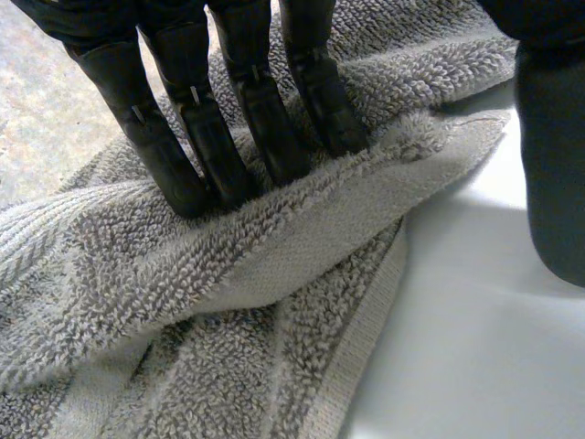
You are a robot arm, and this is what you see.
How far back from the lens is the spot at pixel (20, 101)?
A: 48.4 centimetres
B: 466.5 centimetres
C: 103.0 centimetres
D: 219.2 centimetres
A: 48.4 centimetres
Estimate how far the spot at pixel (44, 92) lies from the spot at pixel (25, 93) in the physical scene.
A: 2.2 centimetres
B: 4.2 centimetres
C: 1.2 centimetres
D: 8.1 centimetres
A: 2.2 centimetres
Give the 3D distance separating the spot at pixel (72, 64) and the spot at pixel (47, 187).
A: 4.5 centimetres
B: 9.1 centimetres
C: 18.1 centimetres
C: 18.1 centimetres
